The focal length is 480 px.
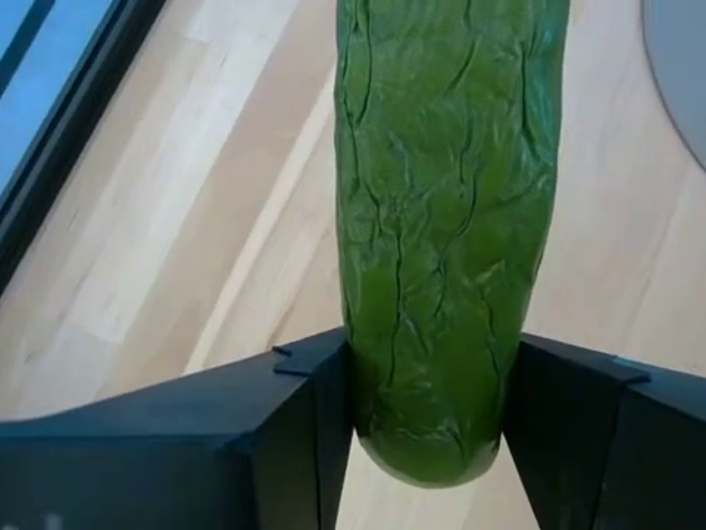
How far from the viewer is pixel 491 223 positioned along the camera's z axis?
75 millimetres

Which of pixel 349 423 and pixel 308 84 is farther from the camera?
pixel 308 84

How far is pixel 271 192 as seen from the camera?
326 mm

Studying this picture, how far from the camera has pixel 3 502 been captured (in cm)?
3.9

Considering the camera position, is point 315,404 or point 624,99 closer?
point 315,404

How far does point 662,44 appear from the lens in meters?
0.290

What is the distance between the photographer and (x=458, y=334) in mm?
81

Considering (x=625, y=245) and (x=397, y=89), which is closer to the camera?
(x=397, y=89)

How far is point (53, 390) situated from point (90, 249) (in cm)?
9.6

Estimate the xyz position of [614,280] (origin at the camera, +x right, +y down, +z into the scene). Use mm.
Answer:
(151, 9, 264)

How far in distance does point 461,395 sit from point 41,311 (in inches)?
13.59

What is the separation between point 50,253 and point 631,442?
38.5 cm

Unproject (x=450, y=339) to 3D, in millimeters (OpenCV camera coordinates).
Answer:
(17, 13, 81)

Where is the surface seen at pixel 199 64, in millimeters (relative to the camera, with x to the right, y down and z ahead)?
(-114, -150, 365)

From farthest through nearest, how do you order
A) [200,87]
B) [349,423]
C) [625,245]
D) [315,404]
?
[200,87]
[625,245]
[349,423]
[315,404]

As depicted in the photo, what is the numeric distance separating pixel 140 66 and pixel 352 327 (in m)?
0.369

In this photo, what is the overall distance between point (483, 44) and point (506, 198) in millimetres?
23

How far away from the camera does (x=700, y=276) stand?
0.835ft

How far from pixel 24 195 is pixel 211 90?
148 mm

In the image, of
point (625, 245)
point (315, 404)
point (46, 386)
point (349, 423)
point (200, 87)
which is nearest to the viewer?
point (315, 404)

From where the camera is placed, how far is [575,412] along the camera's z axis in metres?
0.069

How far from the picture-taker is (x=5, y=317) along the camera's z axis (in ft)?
1.130

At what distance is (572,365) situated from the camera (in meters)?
0.069
